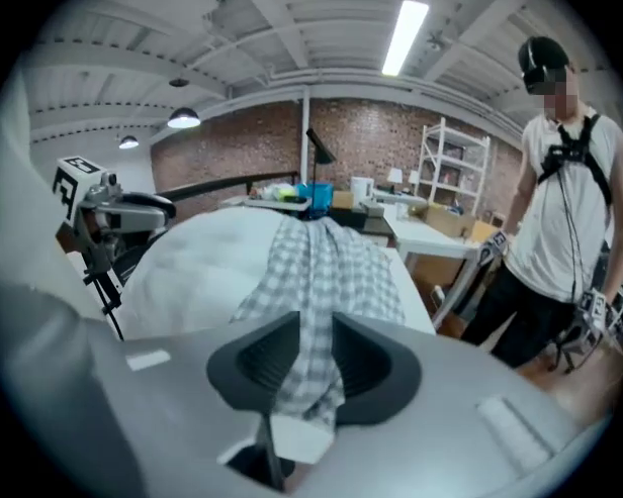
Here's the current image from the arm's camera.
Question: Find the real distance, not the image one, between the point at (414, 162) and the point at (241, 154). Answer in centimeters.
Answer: That's roughly 351 centimeters.

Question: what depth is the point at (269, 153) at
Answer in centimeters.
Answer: It's roughly 270 centimeters from the lens.

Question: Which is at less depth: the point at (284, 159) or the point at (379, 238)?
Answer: The point at (379, 238) is closer to the camera.

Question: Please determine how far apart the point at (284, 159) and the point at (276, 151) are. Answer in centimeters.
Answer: About 24 centimeters apart.

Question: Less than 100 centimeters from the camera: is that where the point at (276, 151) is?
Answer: no

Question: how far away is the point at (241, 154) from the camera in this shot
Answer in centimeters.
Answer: Somewhere near 282 centimeters.

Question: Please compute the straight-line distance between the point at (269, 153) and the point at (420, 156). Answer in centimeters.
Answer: My estimate is 290 centimeters.

